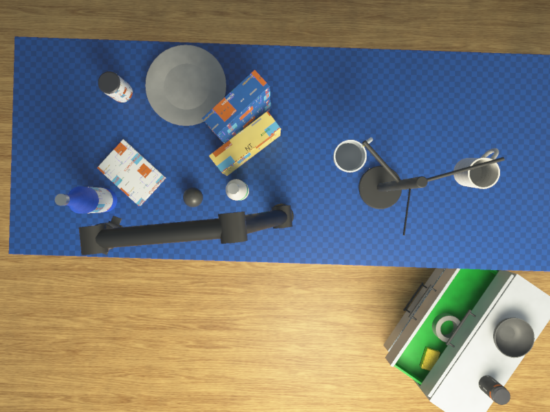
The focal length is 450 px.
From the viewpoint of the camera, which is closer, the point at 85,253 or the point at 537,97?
the point at 85,253

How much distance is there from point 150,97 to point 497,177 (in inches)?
40.23

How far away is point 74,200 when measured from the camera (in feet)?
3.876

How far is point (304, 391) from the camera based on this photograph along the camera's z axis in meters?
2.291

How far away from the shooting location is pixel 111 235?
1.011 metres

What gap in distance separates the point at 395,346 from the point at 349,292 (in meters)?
0.414

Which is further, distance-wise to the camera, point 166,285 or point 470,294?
point 166,285

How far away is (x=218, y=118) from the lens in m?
1.144

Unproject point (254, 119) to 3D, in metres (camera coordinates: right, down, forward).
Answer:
(-0.063, -0.262, 1.355)

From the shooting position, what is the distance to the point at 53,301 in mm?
2282

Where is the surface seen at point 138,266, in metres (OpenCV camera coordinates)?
(-0.693, 0.309, 2.282)

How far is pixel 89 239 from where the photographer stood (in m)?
1.014

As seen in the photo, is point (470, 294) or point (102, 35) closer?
point (470, 294)

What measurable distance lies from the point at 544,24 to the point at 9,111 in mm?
2746

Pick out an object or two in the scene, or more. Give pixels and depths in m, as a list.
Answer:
- can [115, 86]: 1.313 m
- bottle [88, 200]: 1.233 m
- book [131, 172]: 1.422 m
- box [246, 143]: 1.294 m

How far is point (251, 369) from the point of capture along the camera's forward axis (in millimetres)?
2289

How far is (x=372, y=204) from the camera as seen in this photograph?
1.426 meters

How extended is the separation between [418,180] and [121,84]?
888 millimetres
